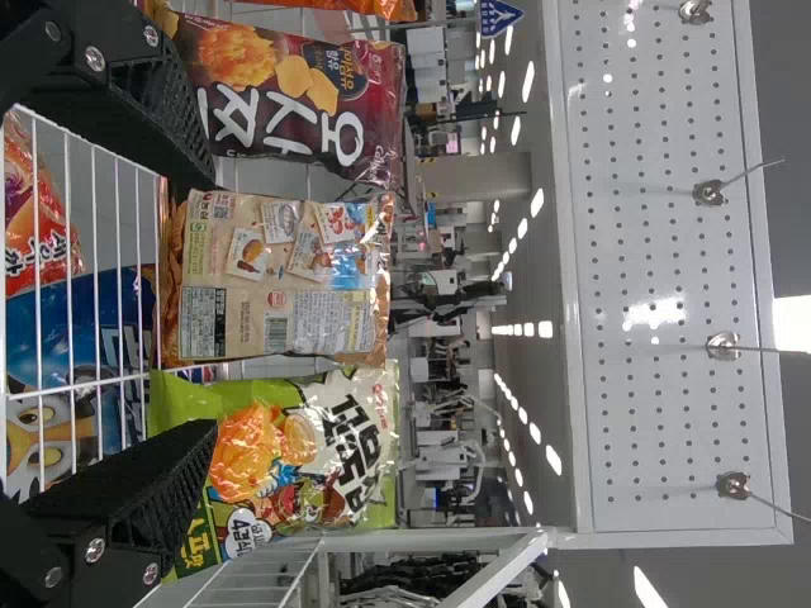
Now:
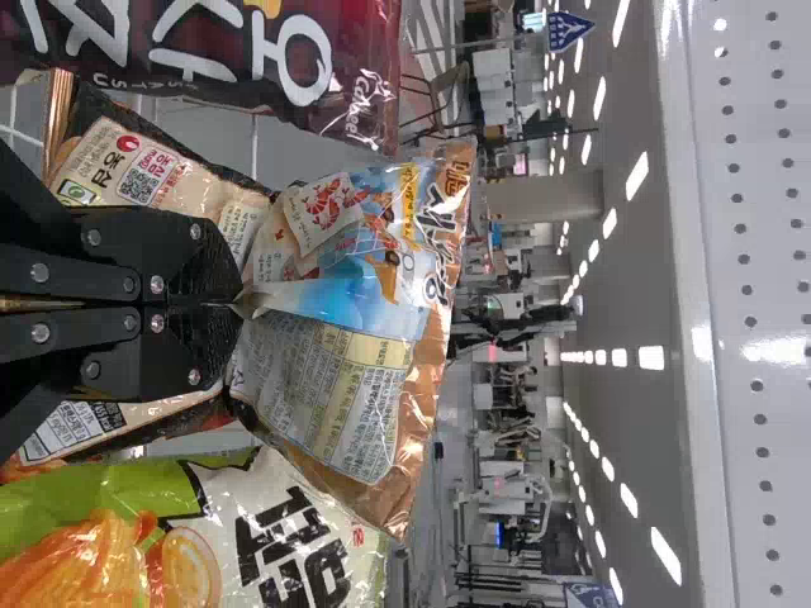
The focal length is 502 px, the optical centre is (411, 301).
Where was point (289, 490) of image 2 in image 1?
[346, 396]
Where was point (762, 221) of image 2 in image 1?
[604, 240]
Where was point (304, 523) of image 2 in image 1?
[356, 414]
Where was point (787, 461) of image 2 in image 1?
[613, 366]
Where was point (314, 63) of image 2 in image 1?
[354, 140]
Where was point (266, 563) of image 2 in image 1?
[338, 434]
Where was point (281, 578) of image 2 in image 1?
[346, 443]
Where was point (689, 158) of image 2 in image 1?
[568, 205]
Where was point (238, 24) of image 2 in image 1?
[314, 122]
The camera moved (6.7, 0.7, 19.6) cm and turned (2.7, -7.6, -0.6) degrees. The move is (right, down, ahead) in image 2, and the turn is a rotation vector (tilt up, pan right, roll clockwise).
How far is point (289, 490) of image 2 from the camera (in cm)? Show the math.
Same point in image 1: (346, 396)
Lens distortion: small
Corrected for the turn = (346, 396) rotated by (-2.7, 7.6, 0.6) degrees = (412, 420)
Shift in x = 412 - 289 = 123 px
Pixels from centre = 412 - 411 = 1 px
Depth = (focal length * move right - pixels from centre * move ahead) / shift = (502 * 6.7 - 1 * 19.6) / 123 = (3363.4 - 19.6) / 123 = 3343.8 / 123 = 27.2 cm
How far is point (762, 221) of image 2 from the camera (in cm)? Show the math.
Same point in image 1: (604, 240)
Lens distortion: small
Corrected for the turn = (604, 240) rotated by (-2.7, 7.6, 0.6) degrees = (684, 263)
Shift in x = 684 - 762 = -78 px
Pixels from centre = 684 - 411 = 273 px
Depth = (focal length * move right - pixels from centre * move ahead) / shift = (502 * 6.7 - 273 * 19.6) / (-78) = (3363.4 - 5350.8) / (-78) = -1987.4 / (-78) = 25.5 cm
